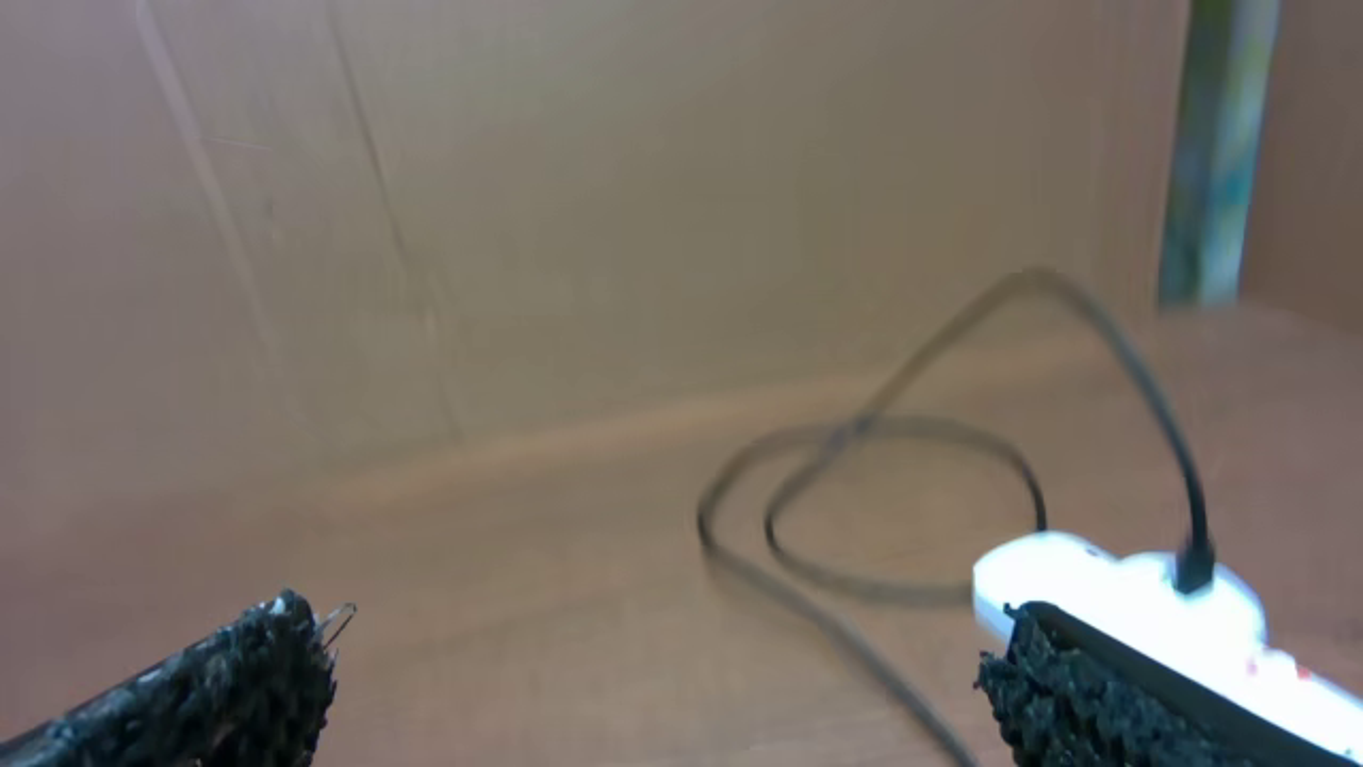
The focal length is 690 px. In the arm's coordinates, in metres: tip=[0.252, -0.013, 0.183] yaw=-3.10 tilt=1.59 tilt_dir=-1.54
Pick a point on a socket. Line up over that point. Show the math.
Socket: pixel (1108, 586)
Where the gripper would land: below the picture
Gap right in the picture: about 0.155 m
Gap up in the picture: about 0.154 m
Picture right, in the arm's axes = (cos(yaw), sin(yaw)) = (cos(-3.10), sin(-3.10)) = (-0.999, -0.042)
Picture up, in the arm's axes = (-sin(yaw), cos(yaw)) = (0.042, -0.999)
Move = gap right * picture right + gap up * picture up = 0.155 * (-0.999, -0.042) + 0.154 * (0.042, -0.999) = (-0.148, -0.160) m
Target = tip + move = (0.252, -0.013) + (-0.148, -0.160) = (0.104, -0.173) m
Length of the move = sqrt((-0.148)^2 + (-0.160)^2) = 0.218 m
Lined up before the move (within 0.02 m)? 0.218 >= 0.02, so no
